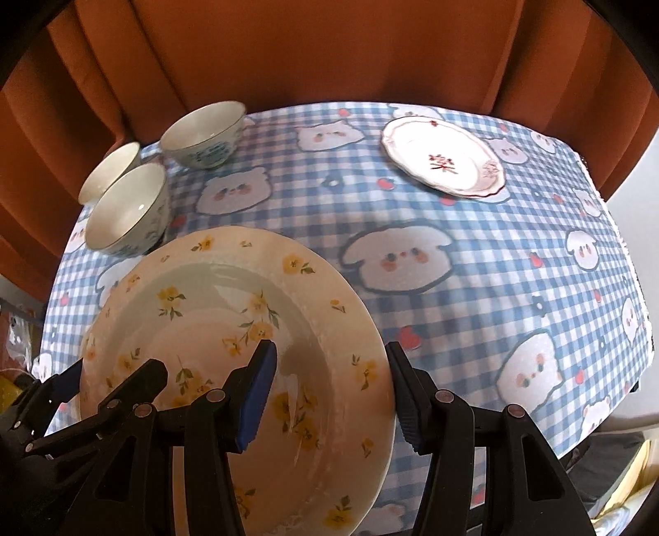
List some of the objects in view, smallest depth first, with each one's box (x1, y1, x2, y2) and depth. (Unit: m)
white floral bowl: [85, 163, 170, 257]; 0.242 m
white floral bowl: [160, 101, 245, 169]; 0.298 m
white plate with red flowers: [382, 116, 505, 197]; 0.302 m

